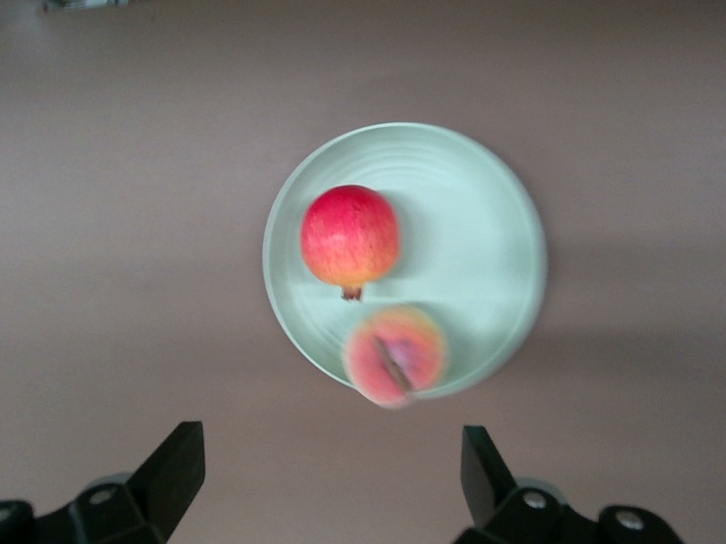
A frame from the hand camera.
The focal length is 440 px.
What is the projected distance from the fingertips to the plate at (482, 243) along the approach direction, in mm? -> 204 millimetres.
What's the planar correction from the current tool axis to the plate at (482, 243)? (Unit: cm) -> 10.8 centimetres right and 6.2 centimetres up.
